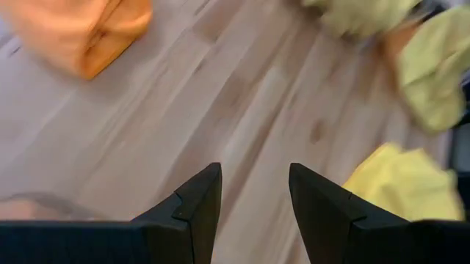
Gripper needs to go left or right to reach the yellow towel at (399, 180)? right
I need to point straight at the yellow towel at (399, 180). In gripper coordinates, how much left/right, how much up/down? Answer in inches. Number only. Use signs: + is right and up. (8.2, -4.4)
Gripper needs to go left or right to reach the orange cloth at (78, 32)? left
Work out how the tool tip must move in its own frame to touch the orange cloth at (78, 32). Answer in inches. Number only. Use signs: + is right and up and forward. (-6.8, 2.8, 6.5)
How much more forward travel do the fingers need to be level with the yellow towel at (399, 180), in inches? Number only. 7.1
